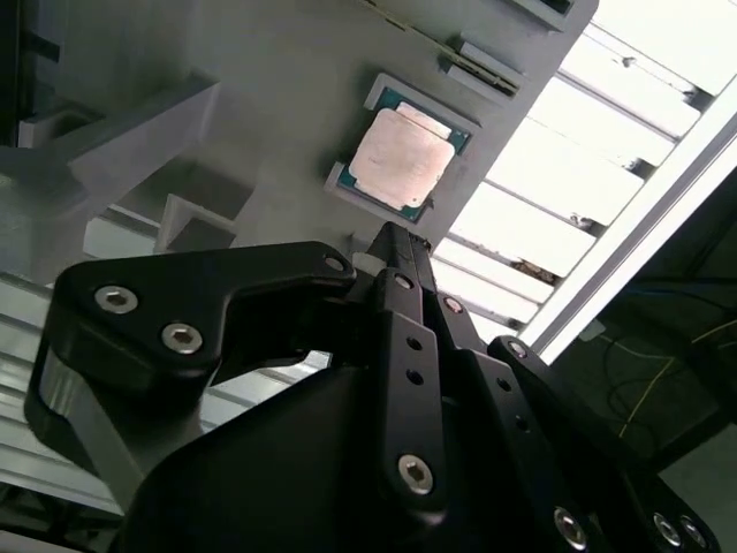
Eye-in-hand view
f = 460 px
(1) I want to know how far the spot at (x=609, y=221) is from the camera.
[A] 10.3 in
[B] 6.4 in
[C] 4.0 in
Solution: [A] 10.3 in
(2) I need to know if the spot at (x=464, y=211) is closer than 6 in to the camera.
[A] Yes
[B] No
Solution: [B] No
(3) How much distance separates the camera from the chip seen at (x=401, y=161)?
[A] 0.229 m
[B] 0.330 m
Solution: [A] 0.229 m
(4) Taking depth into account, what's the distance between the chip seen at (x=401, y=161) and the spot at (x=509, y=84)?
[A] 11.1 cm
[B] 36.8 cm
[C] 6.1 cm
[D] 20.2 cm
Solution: [C] 6.1 cm
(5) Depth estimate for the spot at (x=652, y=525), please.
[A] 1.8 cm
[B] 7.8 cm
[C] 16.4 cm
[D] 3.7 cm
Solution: [B] 7.8 cm
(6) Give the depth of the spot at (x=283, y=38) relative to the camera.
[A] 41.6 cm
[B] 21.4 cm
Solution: [B] 21.4 cm
